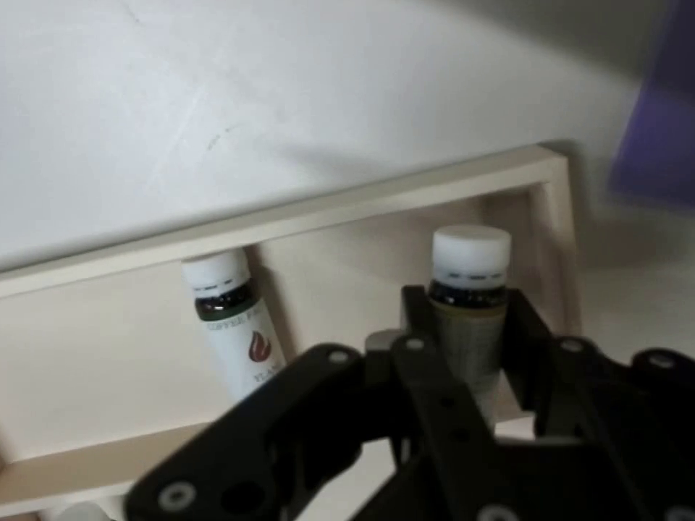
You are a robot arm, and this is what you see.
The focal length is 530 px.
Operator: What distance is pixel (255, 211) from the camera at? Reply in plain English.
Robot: Close to 19.8 centimetres.
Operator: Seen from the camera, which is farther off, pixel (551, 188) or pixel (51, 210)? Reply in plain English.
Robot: I'd go with pixel (51, 210).
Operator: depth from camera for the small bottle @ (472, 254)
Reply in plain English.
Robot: Its depth is about 15.0 centimetres.
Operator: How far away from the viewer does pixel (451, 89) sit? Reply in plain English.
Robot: It's roughly 18.0 centimetres from the lens.
